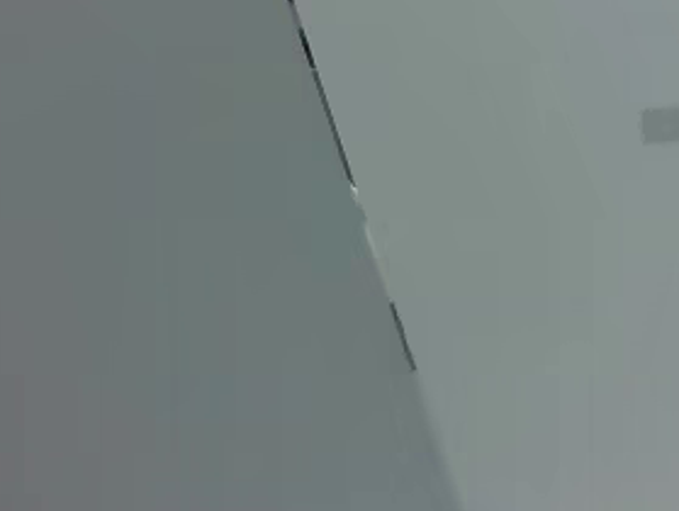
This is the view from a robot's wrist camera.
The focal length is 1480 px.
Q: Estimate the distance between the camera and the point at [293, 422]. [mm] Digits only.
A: 819
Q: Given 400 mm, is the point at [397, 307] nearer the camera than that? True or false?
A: False
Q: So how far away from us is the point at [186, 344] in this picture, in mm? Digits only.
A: 751
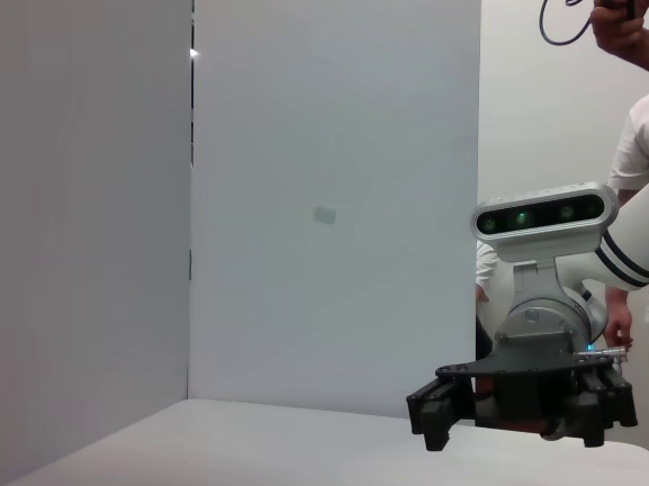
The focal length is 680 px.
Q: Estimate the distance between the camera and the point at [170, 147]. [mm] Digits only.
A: 946
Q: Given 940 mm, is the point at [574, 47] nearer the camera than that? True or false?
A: False
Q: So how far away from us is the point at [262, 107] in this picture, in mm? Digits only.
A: 977
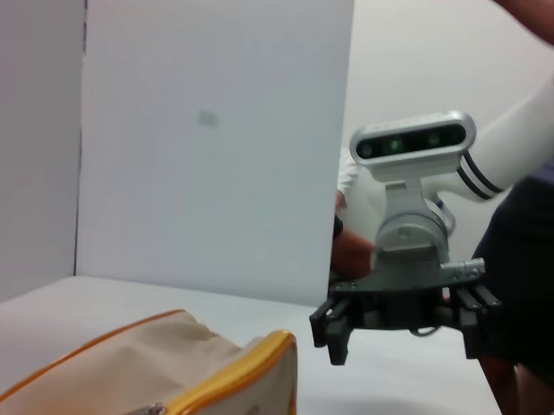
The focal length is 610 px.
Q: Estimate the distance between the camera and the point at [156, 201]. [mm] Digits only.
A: 966
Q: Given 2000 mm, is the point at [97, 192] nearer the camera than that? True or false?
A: True
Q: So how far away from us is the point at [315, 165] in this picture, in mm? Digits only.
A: 917
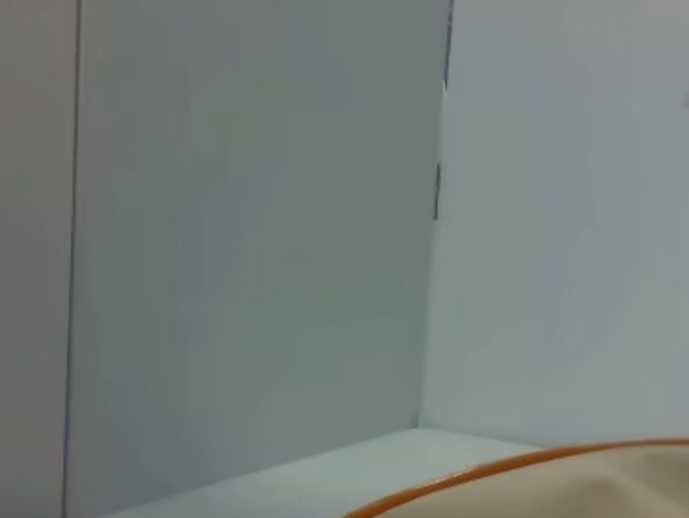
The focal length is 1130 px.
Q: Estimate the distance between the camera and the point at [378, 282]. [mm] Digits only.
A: 881
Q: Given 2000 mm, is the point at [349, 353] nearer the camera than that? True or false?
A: True
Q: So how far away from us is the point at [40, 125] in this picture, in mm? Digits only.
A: 568
